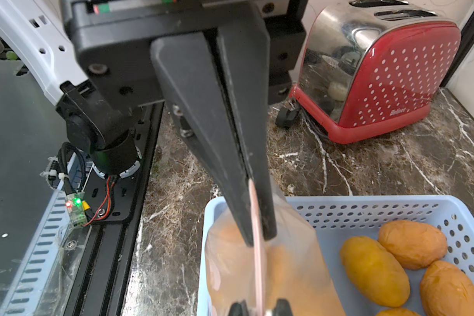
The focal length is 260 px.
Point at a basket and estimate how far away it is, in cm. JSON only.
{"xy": [342, 218], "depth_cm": 35.9}
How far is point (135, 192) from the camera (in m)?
0.392
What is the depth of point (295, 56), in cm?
14.3
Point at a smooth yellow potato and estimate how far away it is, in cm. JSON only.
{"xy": [375, 273], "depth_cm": 30.2}
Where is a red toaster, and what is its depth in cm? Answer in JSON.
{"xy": [381, 50], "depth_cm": 38.6}
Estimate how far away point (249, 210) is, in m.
0.099
